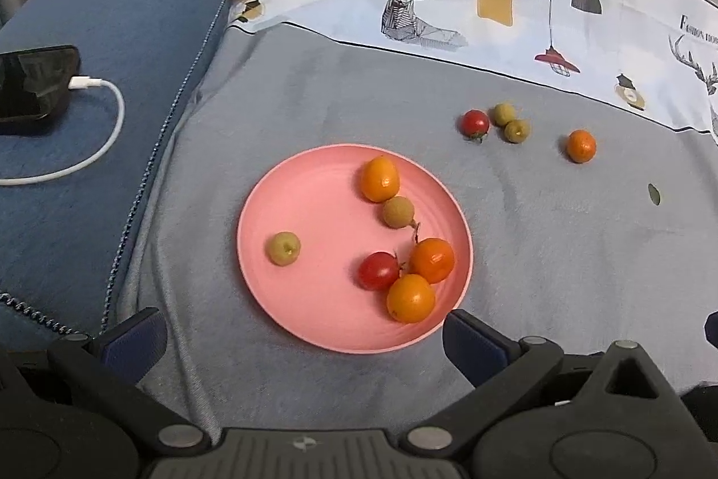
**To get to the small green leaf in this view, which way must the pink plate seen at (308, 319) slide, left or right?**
Right

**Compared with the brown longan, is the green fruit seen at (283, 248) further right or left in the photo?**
Left

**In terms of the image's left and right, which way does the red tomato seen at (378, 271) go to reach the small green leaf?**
Right

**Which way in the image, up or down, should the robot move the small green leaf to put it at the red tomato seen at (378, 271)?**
Down

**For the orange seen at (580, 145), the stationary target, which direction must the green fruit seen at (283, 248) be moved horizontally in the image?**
Right

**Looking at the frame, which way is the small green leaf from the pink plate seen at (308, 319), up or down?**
Up

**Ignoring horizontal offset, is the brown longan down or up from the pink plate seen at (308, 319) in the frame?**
Up

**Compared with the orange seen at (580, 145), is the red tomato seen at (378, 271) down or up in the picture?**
Down

